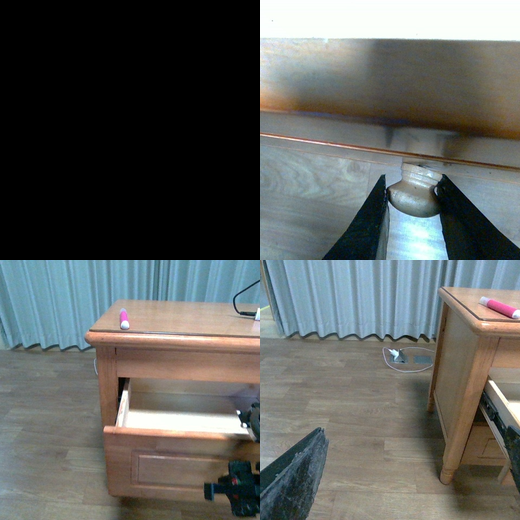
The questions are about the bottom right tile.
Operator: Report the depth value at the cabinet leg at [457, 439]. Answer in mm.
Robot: Roughly 541 mm
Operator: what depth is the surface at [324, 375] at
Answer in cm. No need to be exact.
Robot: Roughly 124 cm
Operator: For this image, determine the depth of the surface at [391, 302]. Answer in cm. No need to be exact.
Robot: Roughly 158 cm
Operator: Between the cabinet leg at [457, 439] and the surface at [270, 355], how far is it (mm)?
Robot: Roughly 1359 mm
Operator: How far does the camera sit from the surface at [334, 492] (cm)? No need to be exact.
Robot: Roughly 64 cm
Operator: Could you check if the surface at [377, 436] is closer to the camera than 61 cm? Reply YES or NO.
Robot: NO
